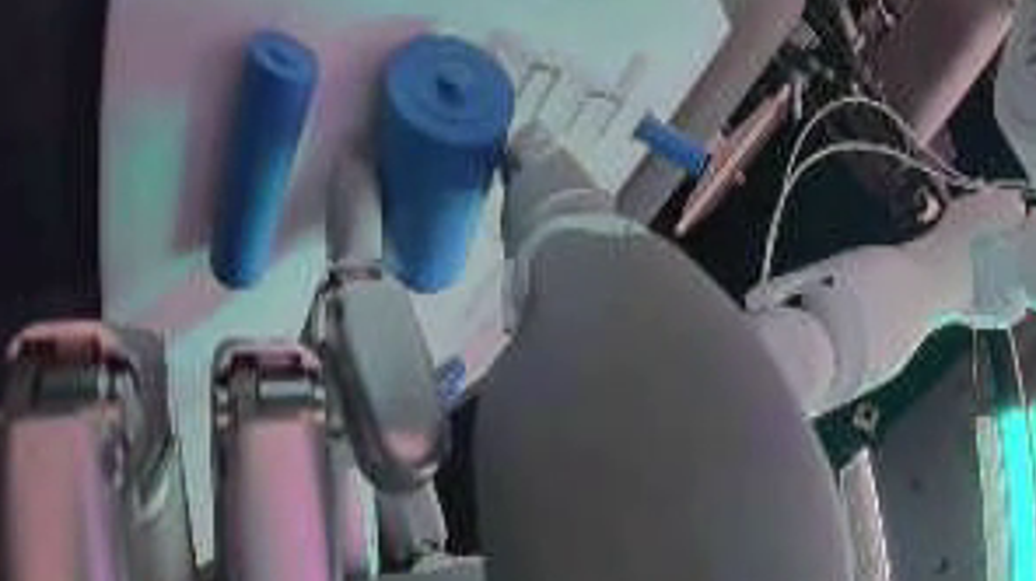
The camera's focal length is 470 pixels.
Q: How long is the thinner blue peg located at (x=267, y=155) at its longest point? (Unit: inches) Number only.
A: 1.9
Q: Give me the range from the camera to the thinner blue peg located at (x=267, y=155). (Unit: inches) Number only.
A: 3.4
